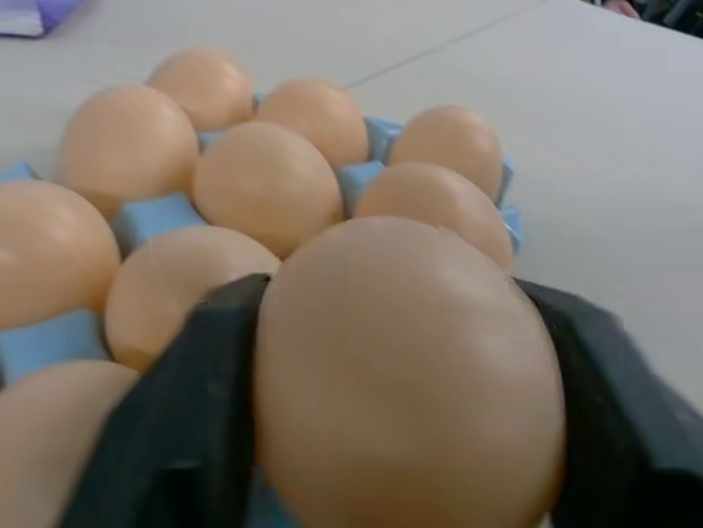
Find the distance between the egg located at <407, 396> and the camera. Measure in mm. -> 65
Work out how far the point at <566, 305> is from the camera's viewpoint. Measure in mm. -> 81
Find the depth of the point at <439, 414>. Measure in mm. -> 64
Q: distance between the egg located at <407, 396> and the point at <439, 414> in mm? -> 4
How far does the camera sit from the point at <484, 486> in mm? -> 63
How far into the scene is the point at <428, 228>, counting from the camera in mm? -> 85
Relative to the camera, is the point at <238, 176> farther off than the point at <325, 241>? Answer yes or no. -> yes
